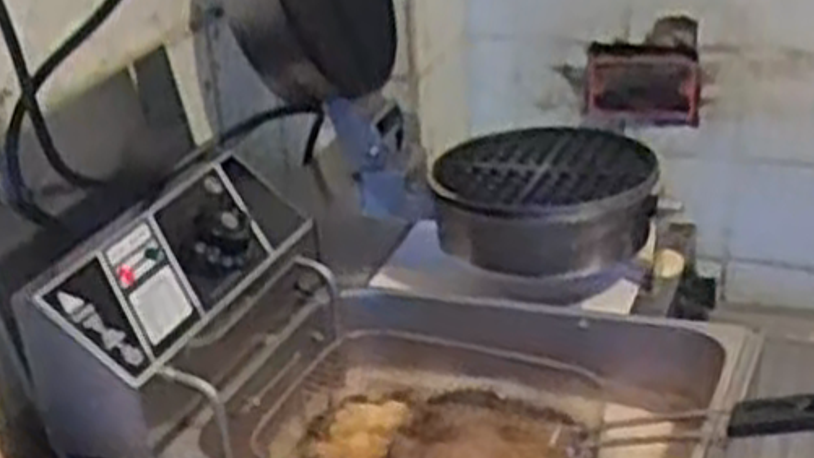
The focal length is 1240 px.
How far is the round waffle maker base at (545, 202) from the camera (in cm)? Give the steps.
Endpoints: (432, 202), (659, 189)
Physical size ≈ 18.5 cm
Size in the image = √((659 − 432)² + (202 − 189)²) = 227 px
Depth = focal length × physical size ÷ size in the image = 1240 × 18.5 ÷ 227 = 101.1 cm
